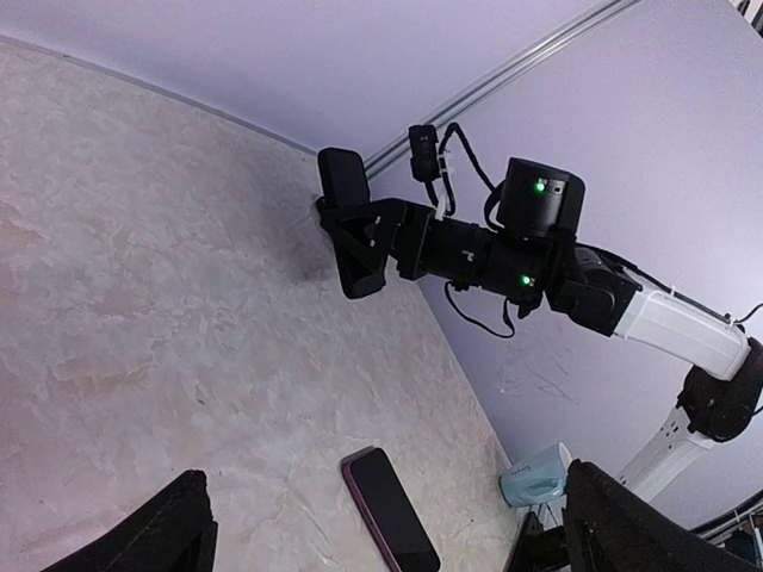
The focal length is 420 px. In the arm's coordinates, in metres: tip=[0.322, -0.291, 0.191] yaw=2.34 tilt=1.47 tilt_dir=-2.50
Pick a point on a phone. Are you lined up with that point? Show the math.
Phone: at (379, 497)
Going straight down, the gripper lands at: (122, 561)
Error right in the picture ≈ 0.206 m
Error up in the picture ≈ 0.131 m
Picture right, in the arm's axes = (cos(yaw), sin(yaw)) = (cos(2.34), sin(2.34)) = (-0.696, 0.718)
Picture up, in the arm's axes = (-sin(yaw), cos(yaw)) = (-0.718, -0.696)
Move = error right × picture right + error up × picture up = 0.206 × (-0.696, 0.718) + 0.131 × (-0.718, -0.696) = (-0.237, 0.057) m
New position = tip + move = (0.322, -0.291) + (-0.237, 0.057) = (0.085, -0.234) m
Length of the move = √((-0.237)² + 0.057²) = 0.244 m
Lined up (within 0.02 m)? 0.244 ≥ 0.02, so no
